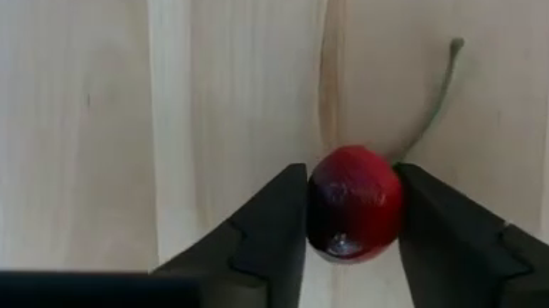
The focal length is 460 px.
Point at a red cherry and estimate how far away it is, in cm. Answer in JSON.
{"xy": [356, 185], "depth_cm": 8.8}
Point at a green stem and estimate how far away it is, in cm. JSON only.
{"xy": [457, 43], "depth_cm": 9.3}
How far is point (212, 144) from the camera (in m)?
0.10
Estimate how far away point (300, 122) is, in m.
0.10
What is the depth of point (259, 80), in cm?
9.8
